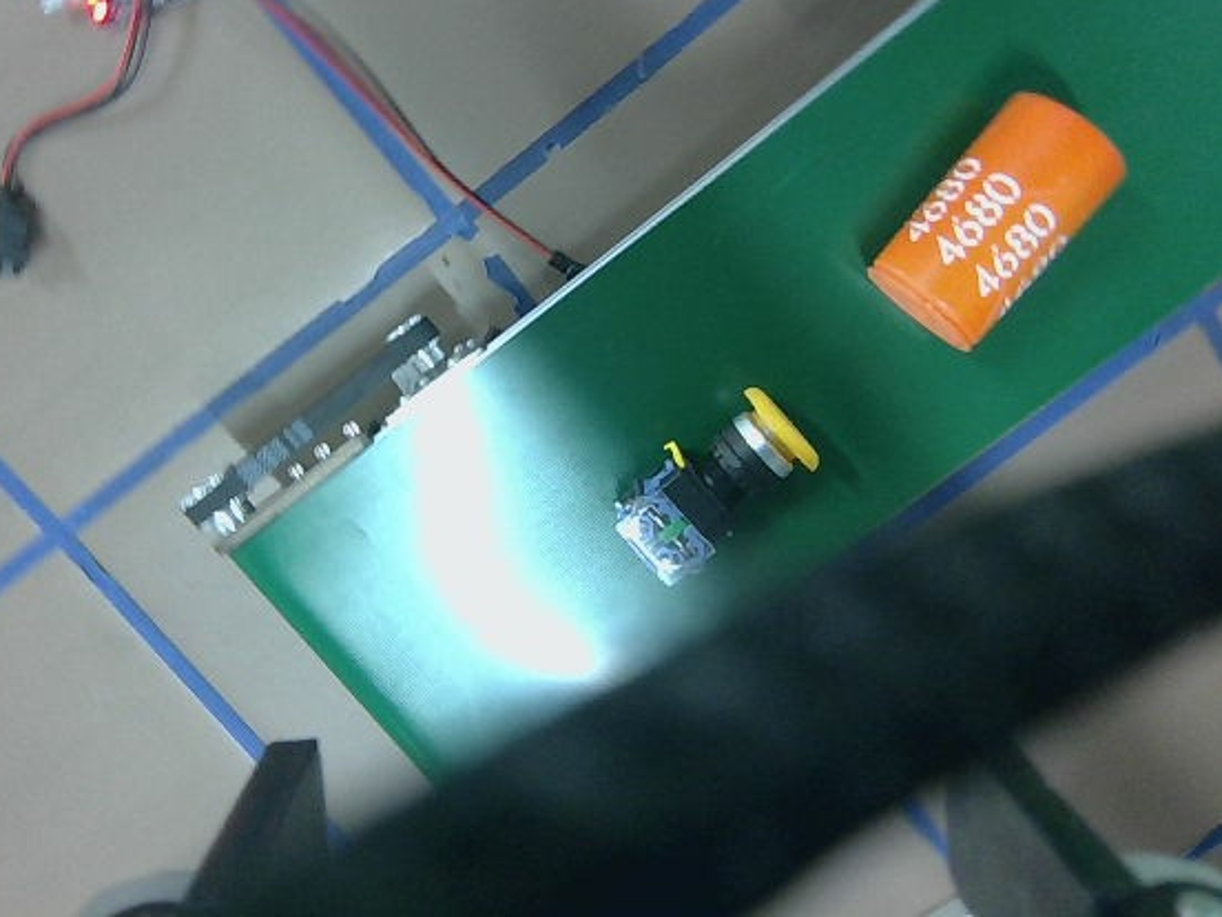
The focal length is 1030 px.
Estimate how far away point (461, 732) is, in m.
0.43
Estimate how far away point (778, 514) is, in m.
0.41
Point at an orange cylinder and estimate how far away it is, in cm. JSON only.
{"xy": [1039, 169], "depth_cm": 34.7}
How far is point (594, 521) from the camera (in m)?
0.41
